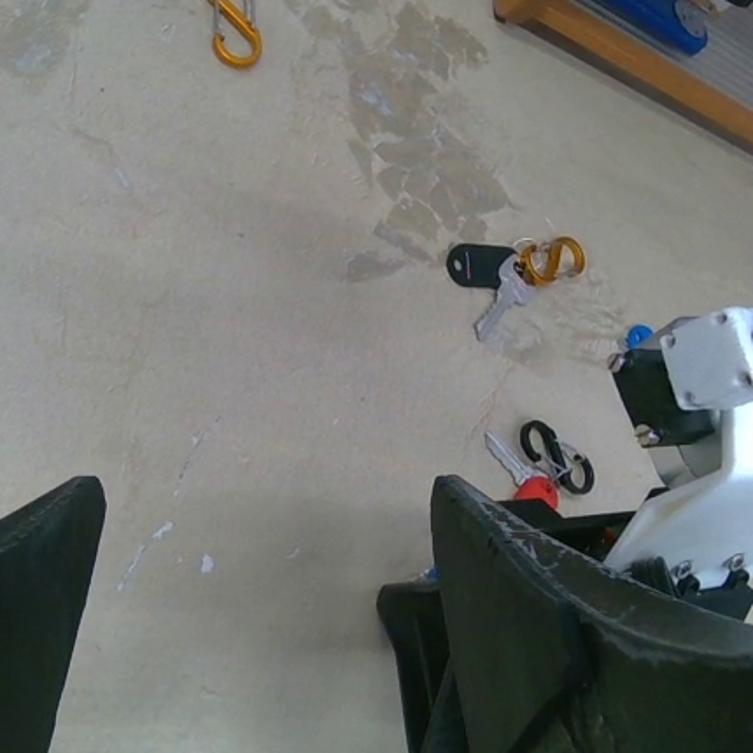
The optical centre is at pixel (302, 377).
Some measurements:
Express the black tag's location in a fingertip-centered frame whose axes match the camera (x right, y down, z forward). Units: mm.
97, -81, 198
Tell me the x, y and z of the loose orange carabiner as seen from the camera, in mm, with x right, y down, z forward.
-31, -165, 305
